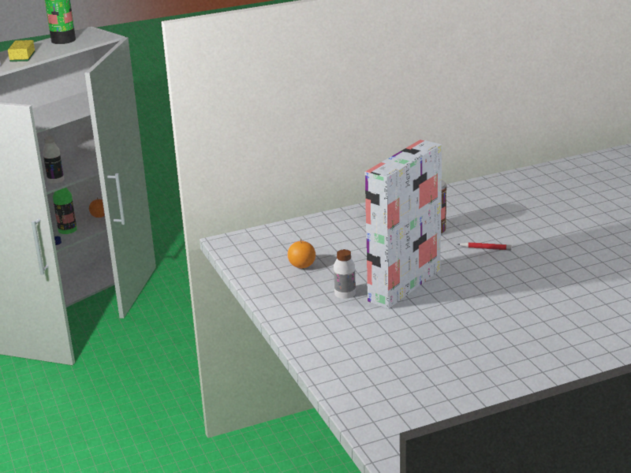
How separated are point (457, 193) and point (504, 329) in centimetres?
64.1

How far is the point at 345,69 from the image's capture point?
8.763 feet

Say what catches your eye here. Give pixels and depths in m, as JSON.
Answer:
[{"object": "bottle", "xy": [344, 275], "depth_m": 2.314}, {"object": "box", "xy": [403, 221], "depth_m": 2.251}]

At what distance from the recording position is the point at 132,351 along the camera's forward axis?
3.36 meters

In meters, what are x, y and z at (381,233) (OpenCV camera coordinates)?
(0.132, -0.006, 2.225)

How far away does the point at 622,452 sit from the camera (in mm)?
1836

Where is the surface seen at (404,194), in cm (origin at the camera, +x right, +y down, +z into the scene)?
(17.9, -8.5, 222.5)

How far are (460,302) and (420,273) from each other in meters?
0.11

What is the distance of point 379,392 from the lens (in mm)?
2036

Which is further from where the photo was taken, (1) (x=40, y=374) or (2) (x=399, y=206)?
(1) (x=40, y=374)

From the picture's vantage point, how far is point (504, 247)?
2.50 m

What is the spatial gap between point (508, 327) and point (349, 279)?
345mm

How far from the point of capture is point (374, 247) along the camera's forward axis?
2252mm

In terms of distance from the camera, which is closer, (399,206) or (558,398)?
(558,398)

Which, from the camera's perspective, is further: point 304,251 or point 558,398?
point 304,251

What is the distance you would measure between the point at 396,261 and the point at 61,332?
4.489 feet

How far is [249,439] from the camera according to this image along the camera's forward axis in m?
2.96

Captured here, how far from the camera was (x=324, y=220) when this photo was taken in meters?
2.67
